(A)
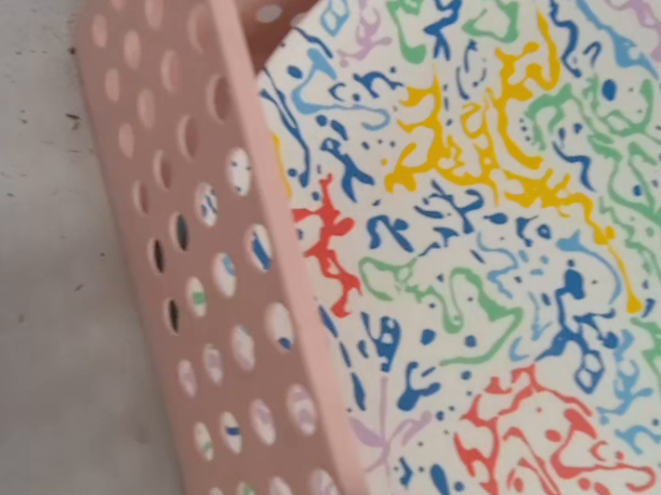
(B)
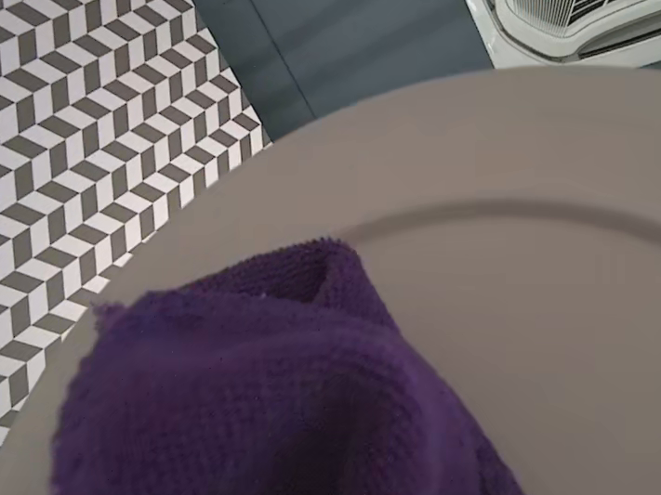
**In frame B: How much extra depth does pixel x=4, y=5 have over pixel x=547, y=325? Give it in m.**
0.43 m

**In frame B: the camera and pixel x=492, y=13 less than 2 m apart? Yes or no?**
Yes

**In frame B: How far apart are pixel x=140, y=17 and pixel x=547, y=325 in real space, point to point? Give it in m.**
0.61 m

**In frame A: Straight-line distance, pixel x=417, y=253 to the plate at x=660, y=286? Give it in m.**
0.08 m

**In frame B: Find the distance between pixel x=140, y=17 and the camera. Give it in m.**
0.63 m

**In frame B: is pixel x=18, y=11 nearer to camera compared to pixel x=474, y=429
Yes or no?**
No

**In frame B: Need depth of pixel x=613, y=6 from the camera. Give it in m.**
1.04 m

